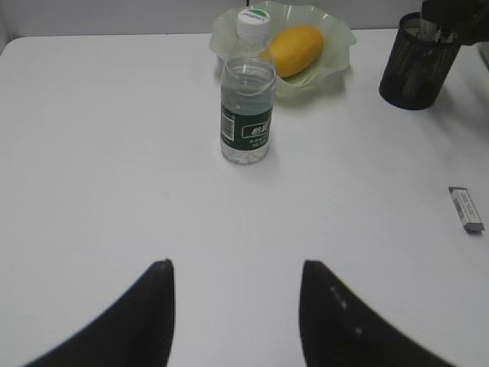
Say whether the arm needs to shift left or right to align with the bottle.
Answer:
Relative to my fingers, the bottle is on my right.
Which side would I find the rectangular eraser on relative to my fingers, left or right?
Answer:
In the photo, the rectangular eraser is found to the right of the gripper.
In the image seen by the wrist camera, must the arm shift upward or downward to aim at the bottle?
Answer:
The gripper, to aim squarely at the bottle, must move in the image up.
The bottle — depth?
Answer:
Seen from the camera, the bottle lies at a depth of 40.4 centimeters.
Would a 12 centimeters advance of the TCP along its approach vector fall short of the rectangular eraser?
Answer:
Yes
